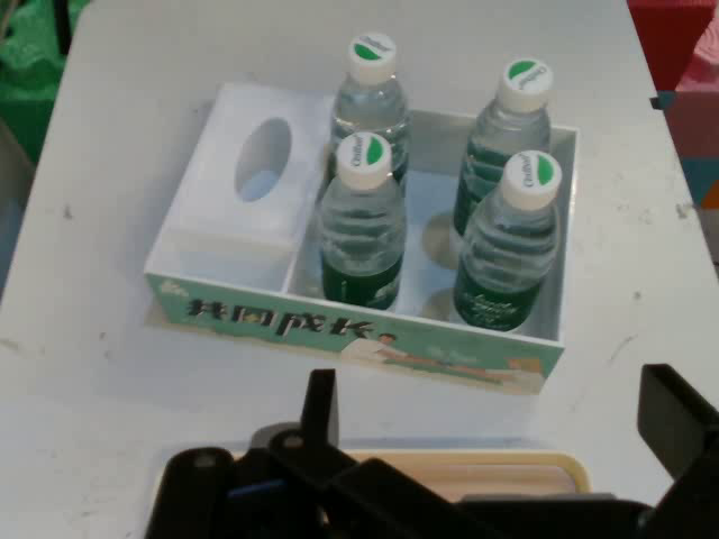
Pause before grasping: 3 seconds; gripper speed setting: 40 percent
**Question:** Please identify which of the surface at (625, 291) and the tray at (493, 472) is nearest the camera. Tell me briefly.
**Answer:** The tray at (493, 472) is closer to the camera.

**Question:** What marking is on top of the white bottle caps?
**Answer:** A green leaf-like shape with lettering

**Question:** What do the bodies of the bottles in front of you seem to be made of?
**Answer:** They seem to be made of clear plastic.

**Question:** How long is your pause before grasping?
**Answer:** My pause before grasping is 3 seconds.

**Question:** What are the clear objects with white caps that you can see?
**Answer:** They are bottles of water.

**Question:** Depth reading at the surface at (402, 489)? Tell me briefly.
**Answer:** Approximately 10.8 centimetres.

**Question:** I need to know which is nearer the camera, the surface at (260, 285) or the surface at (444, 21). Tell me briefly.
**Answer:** It looks like the surface at (260, 285) is nearer.

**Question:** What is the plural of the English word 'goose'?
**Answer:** Geese

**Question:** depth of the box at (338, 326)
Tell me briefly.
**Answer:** It's about 49.6 centimetres away.

